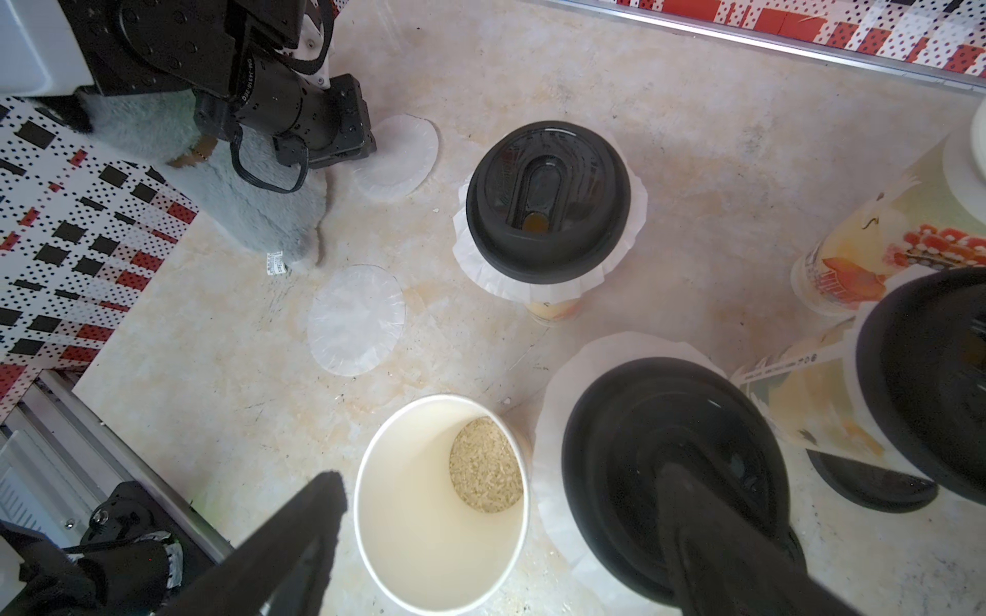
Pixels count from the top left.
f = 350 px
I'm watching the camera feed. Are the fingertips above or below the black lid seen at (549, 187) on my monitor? below
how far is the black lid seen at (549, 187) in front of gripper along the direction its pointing 12.4 cm
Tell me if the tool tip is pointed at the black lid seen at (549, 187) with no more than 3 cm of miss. no
